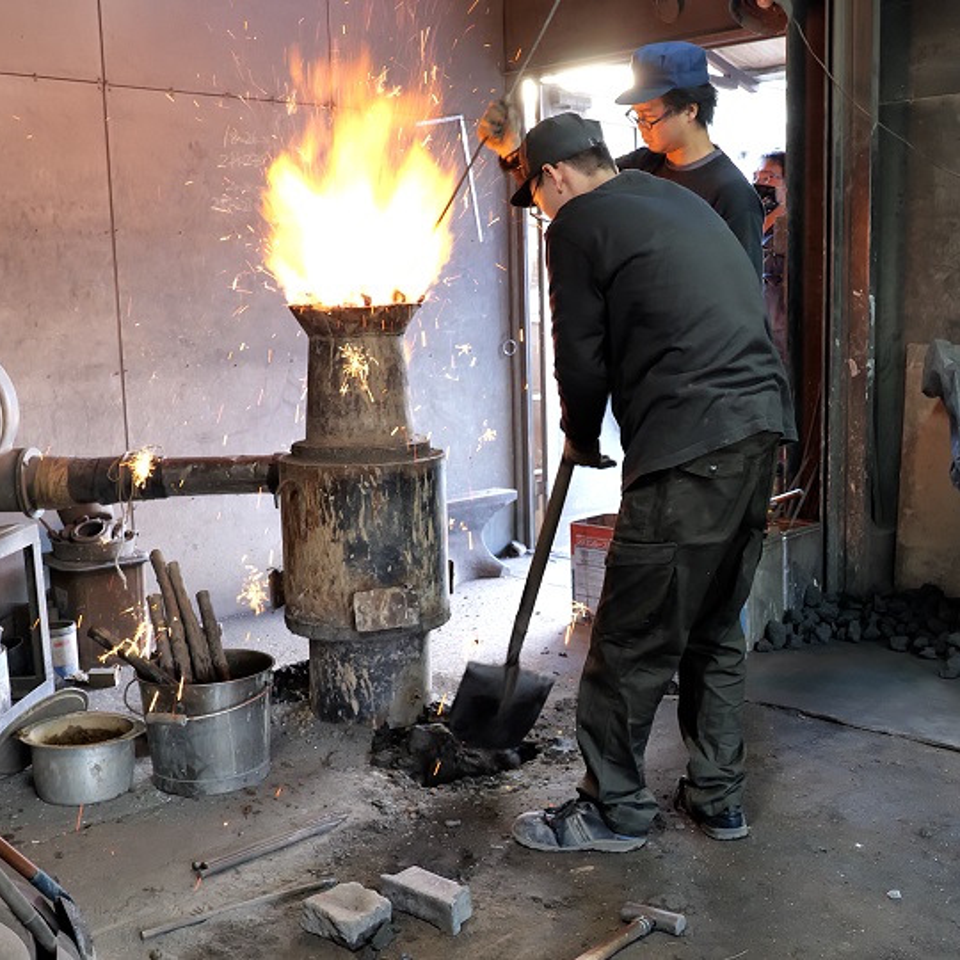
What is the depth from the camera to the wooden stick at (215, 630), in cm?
407.8
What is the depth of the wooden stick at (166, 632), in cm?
400.4
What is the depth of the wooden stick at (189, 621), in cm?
400.8
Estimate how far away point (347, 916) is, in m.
2.996
